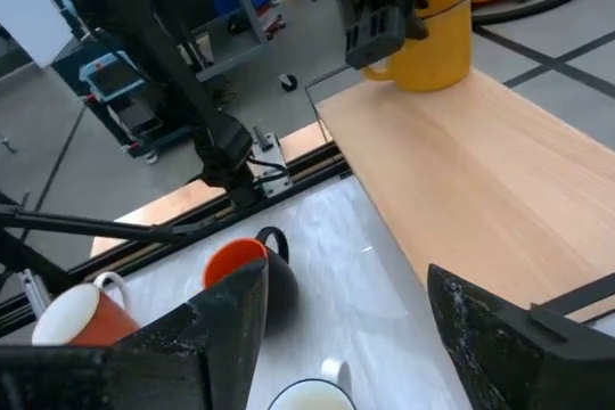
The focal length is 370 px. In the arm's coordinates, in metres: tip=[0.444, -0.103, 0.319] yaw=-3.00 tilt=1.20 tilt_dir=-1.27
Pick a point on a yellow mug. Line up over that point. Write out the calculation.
Yellow mug: at (427, 66)
Where the gripper would land: below the image
Error right in the image ≈ 0.086 m
Error up in the image ≈ 0.357 m
Image right, in the arm's axes = (cos(yaw), sin(yaw)) = (cos(-3.00), sin(-3.00)) = (-0.990, -0.141)
Image up, in the arm's axes = (-sin(yaw), cos(yaw)) = (0.141, -0.990)
Move = error right × image right + error up × image up = 0.086 × (-0.990, -0.141) + 0.357 × (0.141, -0.990) = (-0.035, -0.366) m
New position = tip + move = (0.444, -0.103) + (-0.035, -0.366) = (0.409, -0.469) m
Length of the move = √((-0.035)² + (-0.366)²) = 0.368 m
Lined up before the move (within 0.02 m)? 0.368 ≥ 0.02, so no
